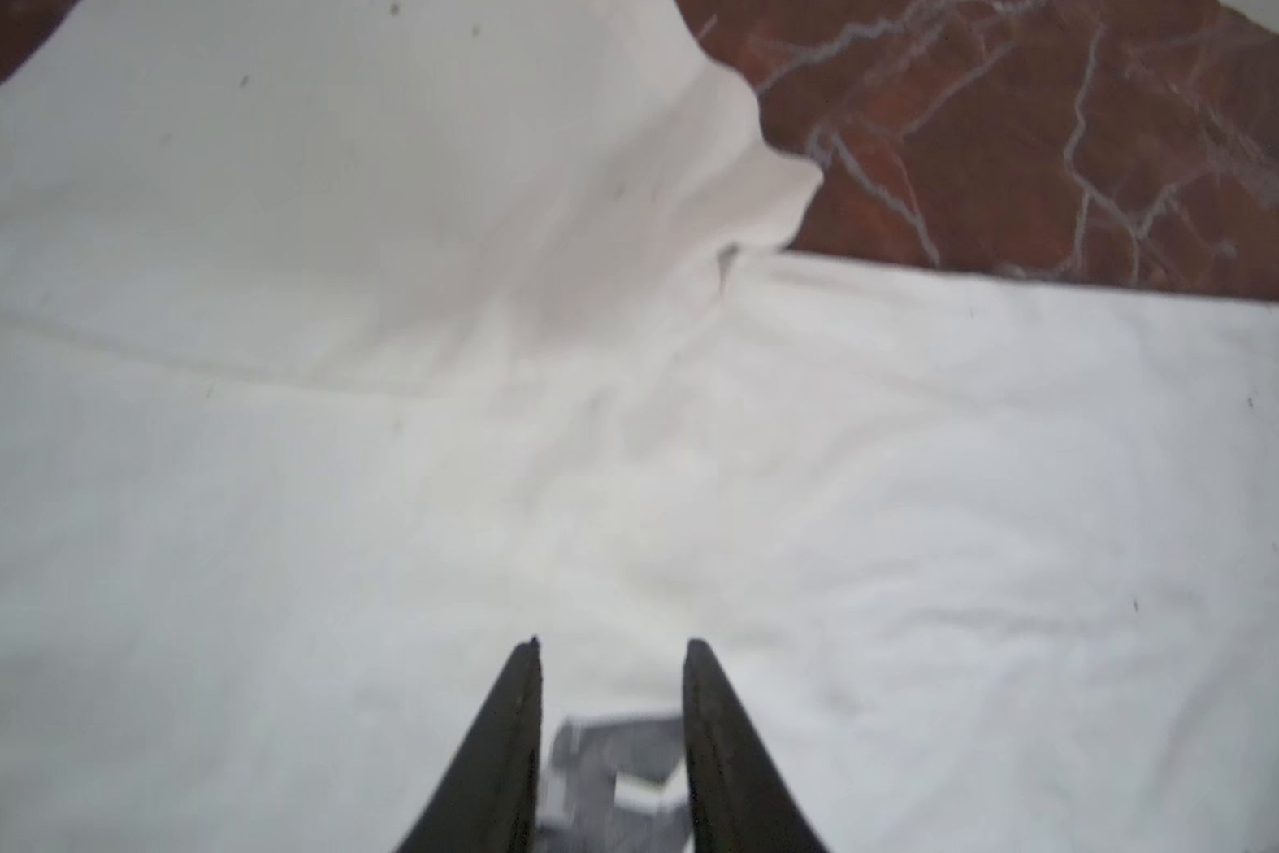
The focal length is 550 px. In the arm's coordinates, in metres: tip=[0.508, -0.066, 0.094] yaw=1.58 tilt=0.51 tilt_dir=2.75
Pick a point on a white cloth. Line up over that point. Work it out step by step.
White cloth: at (340, 363)
Going straight down, the gripper lands at: (551, 534)
Gap right in the image ≈ -0.062 m
Gap up in the image ≈ 0.051 m
Image right, in the arm's axes = (cos(yaw), sin(yaw)) = (cos(1.58), sin(1.58)) = (-0.009, 1.000)
Image up, in the arm's axes = (-sin(yaw), cos(yaw)) = (-1.000, -0.009)
Move = gap right × image right + gap up × image up = -0.062 × (-0.009, 1.000) + 0.051 × (-1.000, -0.009) = (-0.050, -0.062) m
Target = tip + move = (0.508, -0.066) + (-0.050, -0.062) = (0.458, -0.128) m
Distance to move = √((-0.050)² + (-0.062)²) = 0.080 m
Lined up already (within 0.02 m)? 0.080 ≥ 0.02, so no
